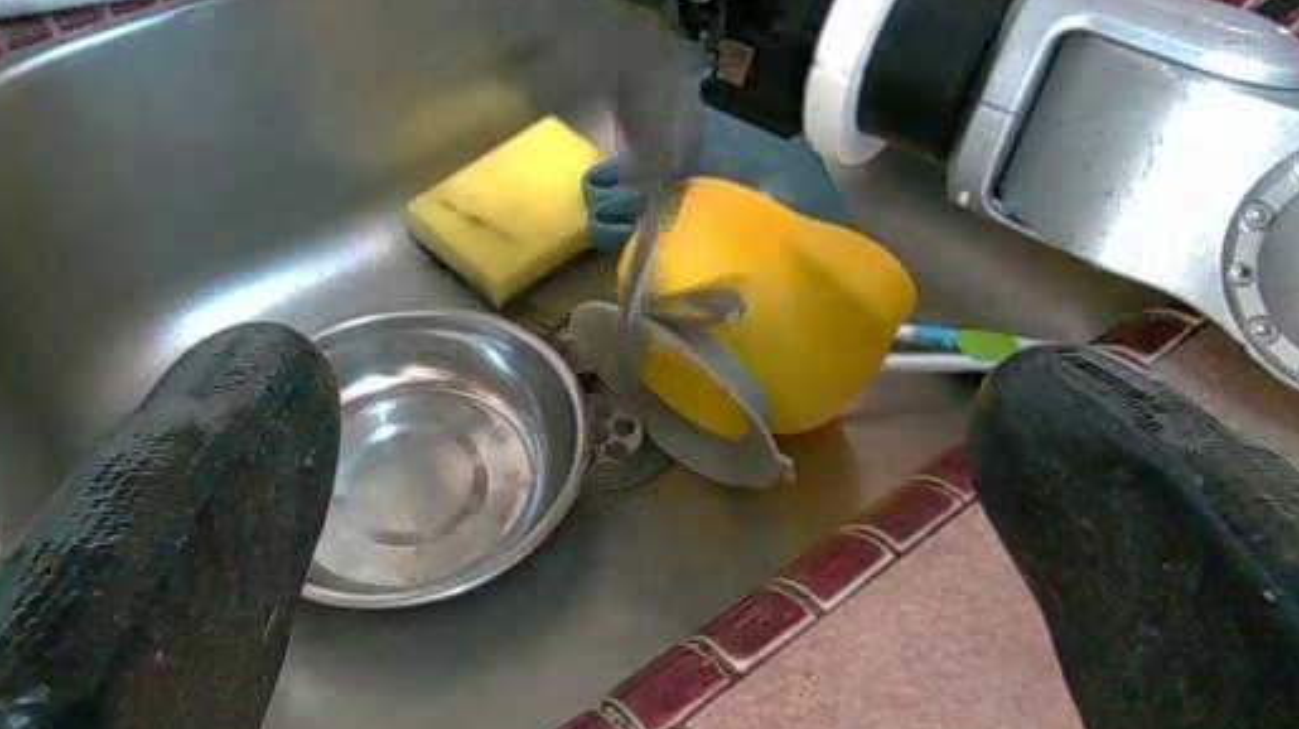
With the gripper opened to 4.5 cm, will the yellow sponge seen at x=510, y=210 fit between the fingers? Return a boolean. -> False
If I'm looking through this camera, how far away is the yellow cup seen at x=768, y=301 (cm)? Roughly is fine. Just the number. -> 34
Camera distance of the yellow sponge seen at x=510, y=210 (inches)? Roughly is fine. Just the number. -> 19
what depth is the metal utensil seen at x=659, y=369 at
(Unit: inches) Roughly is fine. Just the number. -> 15
